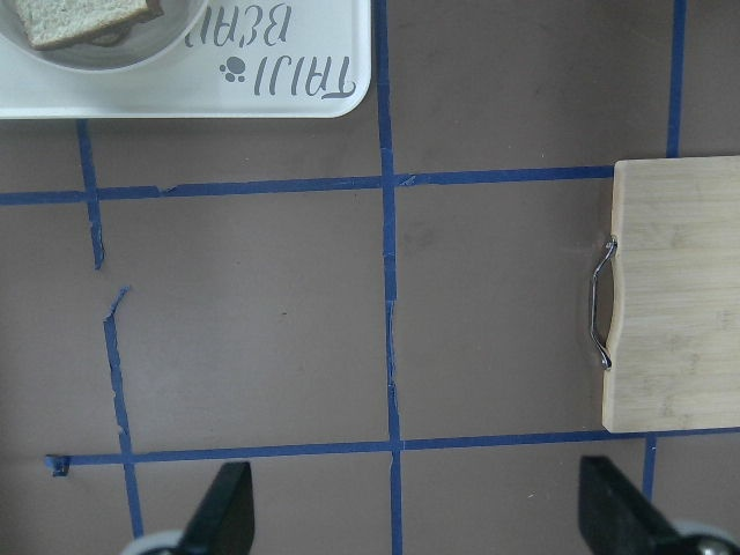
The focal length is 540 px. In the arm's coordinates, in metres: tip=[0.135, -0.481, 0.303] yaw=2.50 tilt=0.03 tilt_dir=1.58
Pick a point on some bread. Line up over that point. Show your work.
Bread: pixel (58, 23)
Going straight down, the gripper lands at: (380, 296)
Error right in the image ~ -0.228 m
Error up in the image ~ 0.215 m
Image right, in the arm's axes = (cos(yaw), sin(yaw)) = (cos(2.50), sin(2.50)) = (-0.801, 0.598)
Image up, in the arm's axes = (-sin(yaw), cos(yaw)) = (-0.598, -0.801)
Move = error right * image right + error up * image up = -0.228 * (-0.801, 0.598) + 0.215 * (-0.598, -0.801) = (0.054, -0.309) m
Goal = tip + move = (0.135, -0.481) + (0.054, -0.309) = (0.189, -0.790) m
Distance to move = sqrt(0.054**2 + (-0.309)**2) = 0.314 m
Lined up already (within 0.02 m)? 0.314 >= 0.02, so no
